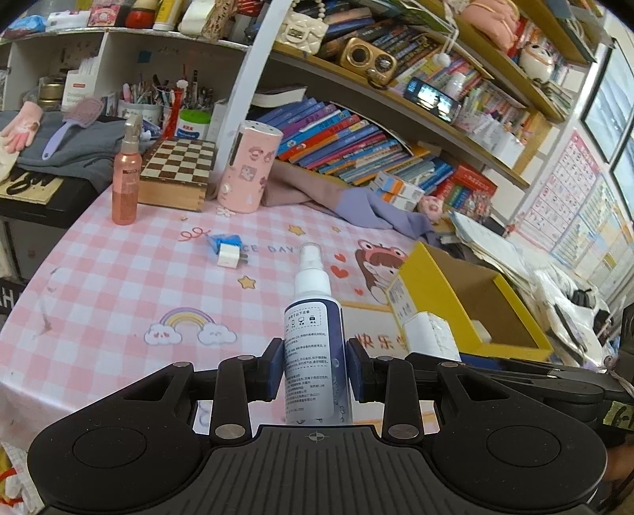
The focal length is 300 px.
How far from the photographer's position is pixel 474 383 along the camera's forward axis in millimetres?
81

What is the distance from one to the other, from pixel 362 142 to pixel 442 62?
1.055 feet

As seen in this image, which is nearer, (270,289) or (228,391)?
(228,391)

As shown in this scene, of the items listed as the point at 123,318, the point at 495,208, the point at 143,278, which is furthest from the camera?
the point at 495,208

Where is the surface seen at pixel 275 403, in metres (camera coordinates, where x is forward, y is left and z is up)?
(0.287, 0.045, -0.137)

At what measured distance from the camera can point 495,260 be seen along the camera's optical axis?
68.4 cm

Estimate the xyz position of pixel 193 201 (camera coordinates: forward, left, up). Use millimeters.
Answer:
(477, 219, 125)

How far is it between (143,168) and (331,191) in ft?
1.383

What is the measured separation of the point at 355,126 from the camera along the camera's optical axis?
0.726 meters

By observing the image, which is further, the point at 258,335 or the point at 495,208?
the point at 495,208

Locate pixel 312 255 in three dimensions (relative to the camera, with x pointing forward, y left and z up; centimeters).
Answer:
(17.9, 0.3, 1.1)

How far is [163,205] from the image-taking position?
46.3 cm

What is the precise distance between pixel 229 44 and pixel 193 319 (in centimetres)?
62.3

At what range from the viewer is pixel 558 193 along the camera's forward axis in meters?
1.210

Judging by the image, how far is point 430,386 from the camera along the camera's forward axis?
3.58 inches

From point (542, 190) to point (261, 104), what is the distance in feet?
4.737

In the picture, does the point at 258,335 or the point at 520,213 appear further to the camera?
the point at 520,213

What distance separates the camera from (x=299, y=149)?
0.742 m

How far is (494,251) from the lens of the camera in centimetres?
71.9

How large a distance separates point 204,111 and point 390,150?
53.7cm

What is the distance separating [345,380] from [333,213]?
61.3 centimetres

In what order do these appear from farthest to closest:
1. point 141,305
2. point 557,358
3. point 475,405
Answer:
point 557,358 > point 141,305 > point 475,405

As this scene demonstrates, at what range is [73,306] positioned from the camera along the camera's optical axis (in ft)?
0.831
